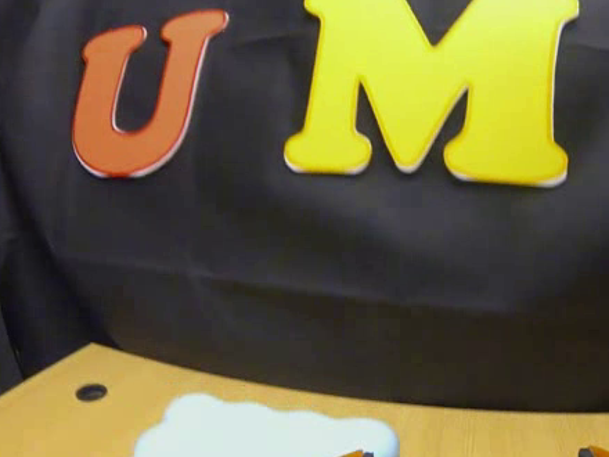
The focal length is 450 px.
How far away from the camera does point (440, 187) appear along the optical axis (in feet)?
1.600

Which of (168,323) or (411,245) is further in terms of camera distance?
(168,323)

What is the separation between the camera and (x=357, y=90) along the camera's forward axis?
514 millimetres

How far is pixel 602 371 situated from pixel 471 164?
1.154ft

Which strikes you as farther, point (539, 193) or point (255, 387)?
point (255, 387)

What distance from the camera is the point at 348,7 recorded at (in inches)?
20.12

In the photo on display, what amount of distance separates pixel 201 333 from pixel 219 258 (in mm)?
136

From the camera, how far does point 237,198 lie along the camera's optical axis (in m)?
0.586

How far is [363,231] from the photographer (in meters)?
0.527

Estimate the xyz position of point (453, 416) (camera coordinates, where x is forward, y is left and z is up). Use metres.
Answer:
(0.497, -0.177, -0.278)

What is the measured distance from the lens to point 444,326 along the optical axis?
1.657ft

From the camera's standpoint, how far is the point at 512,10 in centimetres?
43.6

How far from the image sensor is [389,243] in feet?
1.695

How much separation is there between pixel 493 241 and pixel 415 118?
0.190 m

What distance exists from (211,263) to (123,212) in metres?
0.192

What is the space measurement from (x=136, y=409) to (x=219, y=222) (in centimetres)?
31.4

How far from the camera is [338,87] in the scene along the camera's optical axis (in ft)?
1.713

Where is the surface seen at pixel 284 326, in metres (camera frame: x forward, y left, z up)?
(0.585, 0.032, -0.146)

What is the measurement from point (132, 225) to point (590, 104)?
665 mm

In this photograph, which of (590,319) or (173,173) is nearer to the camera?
(590,319)

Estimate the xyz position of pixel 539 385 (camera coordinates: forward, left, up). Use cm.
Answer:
(47.1, -29.0, -23.4)
